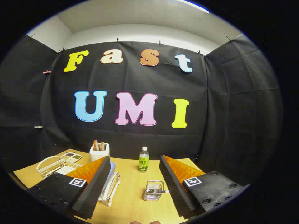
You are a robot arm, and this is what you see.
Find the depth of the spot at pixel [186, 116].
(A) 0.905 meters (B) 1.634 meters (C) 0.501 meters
A
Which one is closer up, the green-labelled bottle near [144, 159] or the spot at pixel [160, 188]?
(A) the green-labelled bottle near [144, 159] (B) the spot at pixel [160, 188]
B
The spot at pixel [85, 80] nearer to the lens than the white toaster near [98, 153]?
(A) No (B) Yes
A
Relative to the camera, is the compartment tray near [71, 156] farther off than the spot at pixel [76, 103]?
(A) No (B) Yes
A
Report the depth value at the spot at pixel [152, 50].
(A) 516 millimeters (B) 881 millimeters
B
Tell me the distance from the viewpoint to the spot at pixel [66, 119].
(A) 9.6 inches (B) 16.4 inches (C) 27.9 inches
C
